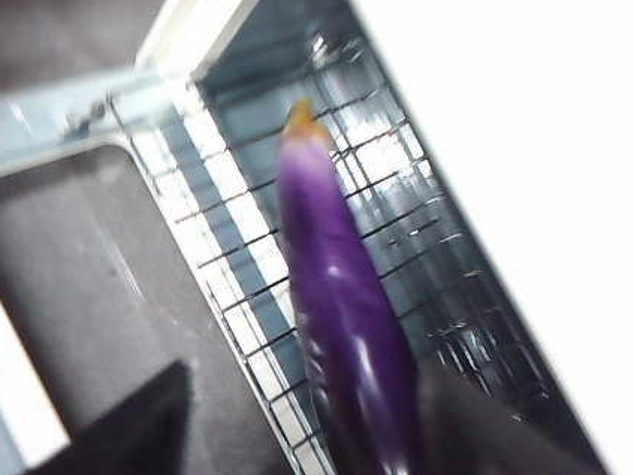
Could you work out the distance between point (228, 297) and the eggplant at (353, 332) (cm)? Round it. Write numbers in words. Twelve centimetres
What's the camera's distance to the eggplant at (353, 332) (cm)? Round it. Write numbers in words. Twenty-six centimetres
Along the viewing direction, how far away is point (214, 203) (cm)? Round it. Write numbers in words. Thirty-six centimetres
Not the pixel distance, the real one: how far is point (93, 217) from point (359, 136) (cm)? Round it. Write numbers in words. Sixteen centimetres
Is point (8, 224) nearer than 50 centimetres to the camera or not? Yes
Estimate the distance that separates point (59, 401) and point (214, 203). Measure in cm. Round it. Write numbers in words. Thirteen centimetres
